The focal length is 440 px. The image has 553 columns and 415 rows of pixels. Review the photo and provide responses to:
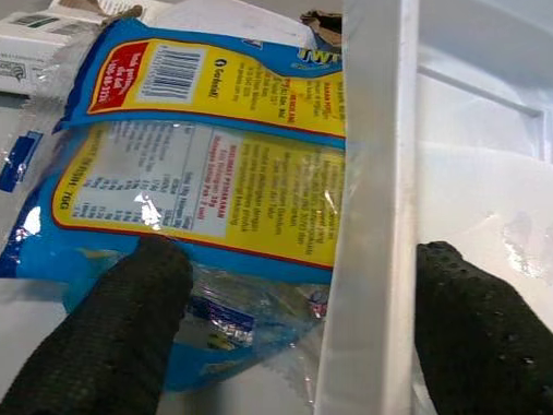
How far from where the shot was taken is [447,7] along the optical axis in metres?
0.136

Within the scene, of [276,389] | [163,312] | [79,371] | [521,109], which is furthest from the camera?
[521,109]

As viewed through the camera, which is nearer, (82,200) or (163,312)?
(163,312)

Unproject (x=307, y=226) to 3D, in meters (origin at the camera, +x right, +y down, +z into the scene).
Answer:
(0.008, 0.005, 0.111)

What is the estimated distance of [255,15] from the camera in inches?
7.89

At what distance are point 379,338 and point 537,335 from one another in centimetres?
2.2

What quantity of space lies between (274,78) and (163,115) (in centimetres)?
3.7

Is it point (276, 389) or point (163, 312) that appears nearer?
point (163, 312)

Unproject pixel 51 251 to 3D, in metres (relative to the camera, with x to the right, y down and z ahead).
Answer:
(-0.055, 0.011, 0.106)

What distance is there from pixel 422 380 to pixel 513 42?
0.108 metres

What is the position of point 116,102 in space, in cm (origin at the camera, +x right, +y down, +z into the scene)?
(-4.5, -3.0, 12.4)

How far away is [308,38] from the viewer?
0.619 feet

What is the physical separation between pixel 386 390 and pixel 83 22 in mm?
197

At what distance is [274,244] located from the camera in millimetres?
108

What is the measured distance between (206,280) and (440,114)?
92 millimetres

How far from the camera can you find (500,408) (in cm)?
6.1

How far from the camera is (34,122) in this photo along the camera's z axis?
4.91 inches

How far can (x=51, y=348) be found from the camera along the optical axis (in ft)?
0.199

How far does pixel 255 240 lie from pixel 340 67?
72 mm

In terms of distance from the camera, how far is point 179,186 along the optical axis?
0.112 m

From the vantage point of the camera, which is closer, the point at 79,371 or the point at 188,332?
the point at 79,371

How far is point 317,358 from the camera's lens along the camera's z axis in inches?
4.19

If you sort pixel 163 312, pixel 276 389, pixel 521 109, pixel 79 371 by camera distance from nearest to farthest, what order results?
pixel 79 371 < pixel 163 312 < pixel 276 389 < pixel 521 109
